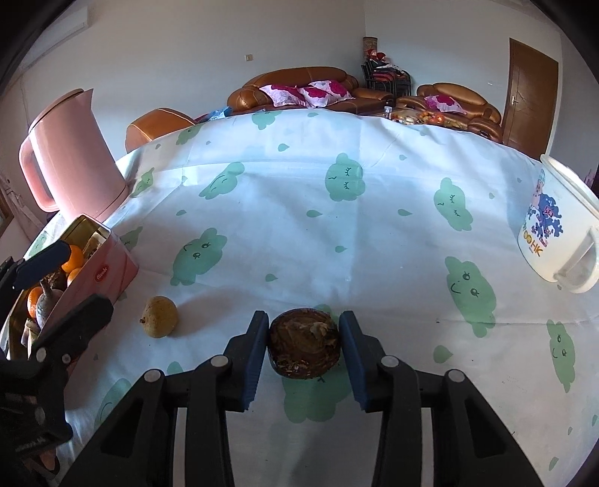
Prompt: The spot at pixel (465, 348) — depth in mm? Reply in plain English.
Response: 109 mm.

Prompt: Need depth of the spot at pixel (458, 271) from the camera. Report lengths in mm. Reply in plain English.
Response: 147 mm from the camera.

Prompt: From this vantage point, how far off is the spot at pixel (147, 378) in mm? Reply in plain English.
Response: Roughly 60 mm from the viewpoint.

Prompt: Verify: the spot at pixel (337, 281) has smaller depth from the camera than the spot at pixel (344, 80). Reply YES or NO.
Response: YES.

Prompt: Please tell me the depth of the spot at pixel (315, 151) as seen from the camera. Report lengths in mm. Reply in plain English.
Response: The spot at pixel (315, 151) sits about 250 mm away.

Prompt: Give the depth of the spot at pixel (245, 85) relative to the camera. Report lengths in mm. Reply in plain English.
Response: About 2018 mm from the camera.

